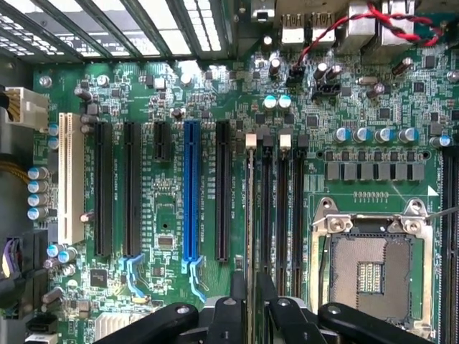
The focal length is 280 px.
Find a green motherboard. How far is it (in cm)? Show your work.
Pixel: (300, 171)
Opposite edges: (83, 195), (440, 194)
Span in pixels = √((440 - 83)² + (195 - 194)²) = 357 px
True span ≈ 23.7 cm
Distance = focal length · true span / span in pixels = 280 · 23.7 / 357 = 18.6 cm
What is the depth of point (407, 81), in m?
0.180
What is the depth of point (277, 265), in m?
0.185
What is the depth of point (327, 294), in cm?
18.3
